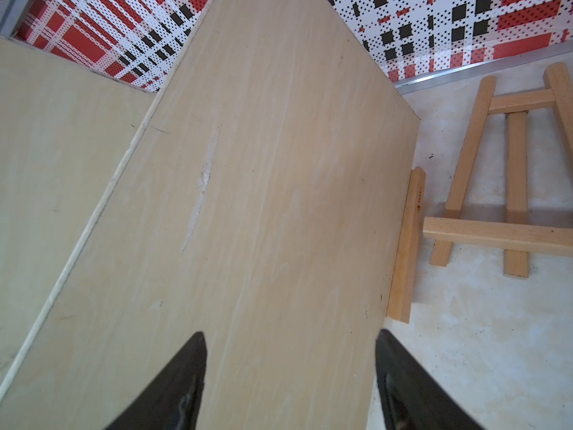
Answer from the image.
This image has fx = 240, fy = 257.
**Is the separation between the spot at [369, 297] and the camera under 0.6 m?**
Yes.

**Which of the spot at [249, 349] and the spot at [136, 182] is at the front, depth-wise?**
The spot at [136, 182], I think.

**Taking 0.4 m as the threshold, is the spot at [169, 95] beyond it from the camera?**
No.

